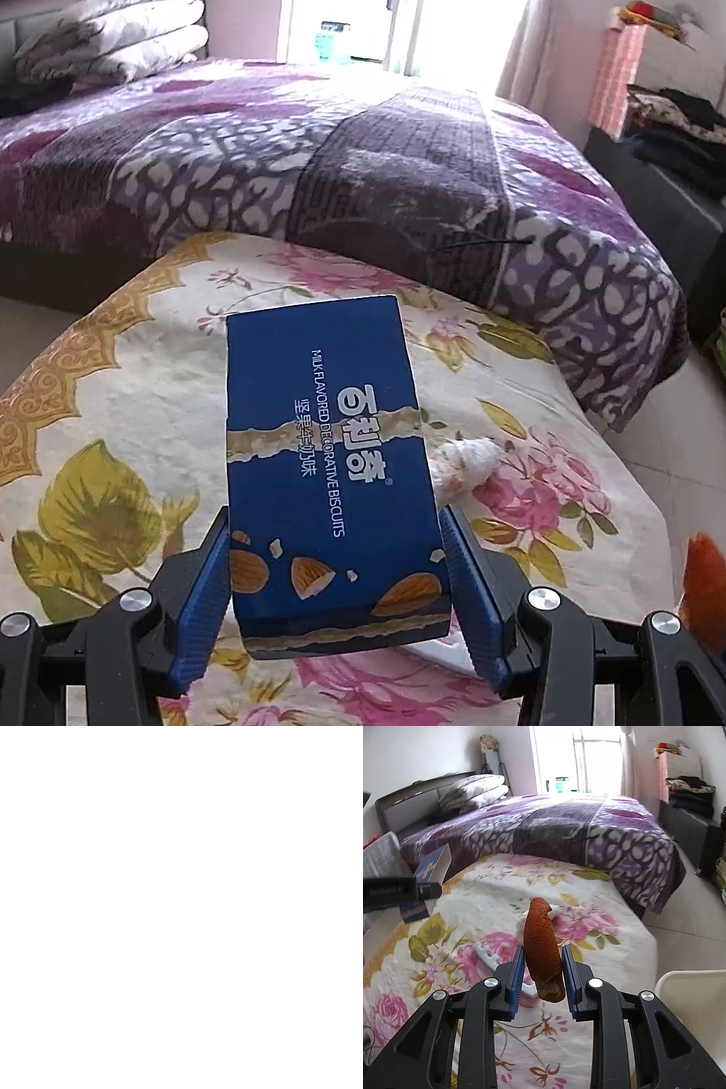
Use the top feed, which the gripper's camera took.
The blue biscuit box @ <325, 464> width in cm?
5.3 cm
What's the 3D distance the blue biscuit box @ <325, 464> to the purple-quilted bed @ <350, 170> in cm?
48.1 cm
